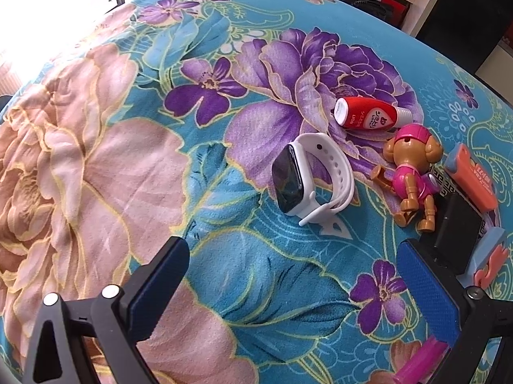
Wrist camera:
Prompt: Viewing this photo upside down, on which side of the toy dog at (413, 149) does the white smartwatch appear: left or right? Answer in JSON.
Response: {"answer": "right"}

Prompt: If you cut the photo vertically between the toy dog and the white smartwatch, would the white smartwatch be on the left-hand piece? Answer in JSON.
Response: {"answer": "yes"}

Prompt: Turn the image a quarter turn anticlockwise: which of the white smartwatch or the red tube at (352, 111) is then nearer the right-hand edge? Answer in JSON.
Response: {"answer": "the white smartwatch"}

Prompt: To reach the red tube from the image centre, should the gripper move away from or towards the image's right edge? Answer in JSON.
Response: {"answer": "towards"}

